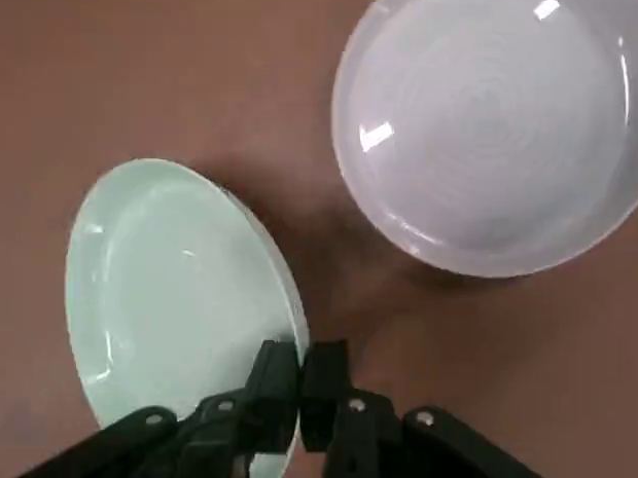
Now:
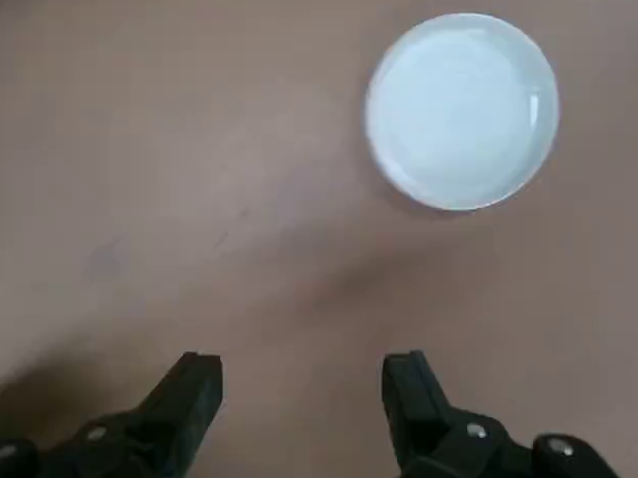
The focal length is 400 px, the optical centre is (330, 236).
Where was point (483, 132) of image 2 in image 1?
[543, 132]
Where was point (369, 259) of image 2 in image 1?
[391, 368]
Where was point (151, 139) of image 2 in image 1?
[45, 241]
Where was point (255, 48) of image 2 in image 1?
[159, 81]
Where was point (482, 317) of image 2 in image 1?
[600, 436]
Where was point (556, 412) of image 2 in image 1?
out of view
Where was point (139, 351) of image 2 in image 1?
out of view
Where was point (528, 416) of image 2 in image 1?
out of view
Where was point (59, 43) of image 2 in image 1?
out of view
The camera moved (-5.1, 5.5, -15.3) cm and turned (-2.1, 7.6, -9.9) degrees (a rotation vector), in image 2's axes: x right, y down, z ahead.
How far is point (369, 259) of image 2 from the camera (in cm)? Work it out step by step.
Match in image 1: (391, 368)
Lens distortion: small
Without the rotation = (391, 368) rotated by (2.1, -7.6, 9.9) degrees = (316, 355)
Shift in y = 355 - 259 = 96 px
Pixels from centre = 355 - 236 = 119 px
Depth = (focal length × move down - pixels from centre × move ahead) / shift = (400 × 5.5 - 119 × (-15.3)) / 96 = (2200 - (-1820.7)) / 96 = 4020.7 / 96 = 41.9 cm
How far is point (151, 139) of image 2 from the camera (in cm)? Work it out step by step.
Match in image 1: (45, 241)
Lens distortion: small
Without the rotation = (45, 241) rotated by (2.1, -7.6, 9.9) degrees = (-39, 166)
Shift in x = -39 - 151 = -190 px
Pixels from centre = -39 - 330 = -369 px
Depth = (focal length × move right - pixels from centre × move ahead) / shift = (400 × (-5.1) - (-369) × (-15.3)) / (-190) = (-2040 - 5645.7) / (-190) = -7685.7 / (-190) = 40.5 cm
